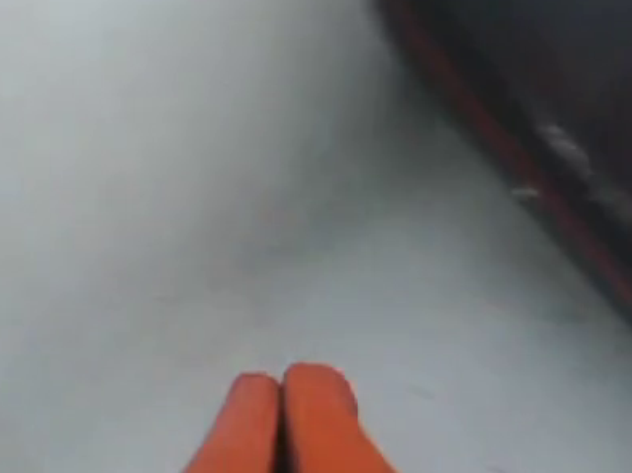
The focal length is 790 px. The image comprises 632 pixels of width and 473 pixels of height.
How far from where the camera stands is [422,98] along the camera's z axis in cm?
26.3

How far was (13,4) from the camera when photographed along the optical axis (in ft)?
0.838

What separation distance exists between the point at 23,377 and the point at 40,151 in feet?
0.248

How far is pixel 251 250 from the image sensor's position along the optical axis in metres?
0.263

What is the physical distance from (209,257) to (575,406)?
13.2cm

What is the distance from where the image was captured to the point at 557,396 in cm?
27.2

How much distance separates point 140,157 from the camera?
0.260 m

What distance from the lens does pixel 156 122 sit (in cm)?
26.0

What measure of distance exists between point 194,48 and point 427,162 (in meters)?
0.086

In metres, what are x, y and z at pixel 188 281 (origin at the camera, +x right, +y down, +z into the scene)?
(-0.043, 0.015, 0.263)

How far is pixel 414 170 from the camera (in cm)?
26.5

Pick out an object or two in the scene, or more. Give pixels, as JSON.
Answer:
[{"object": "dark lid", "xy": [603, 61]}]

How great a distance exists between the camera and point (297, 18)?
0.853 ft

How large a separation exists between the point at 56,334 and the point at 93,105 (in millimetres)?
77

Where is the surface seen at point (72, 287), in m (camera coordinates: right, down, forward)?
(-0.081, 0.017, 0.261)
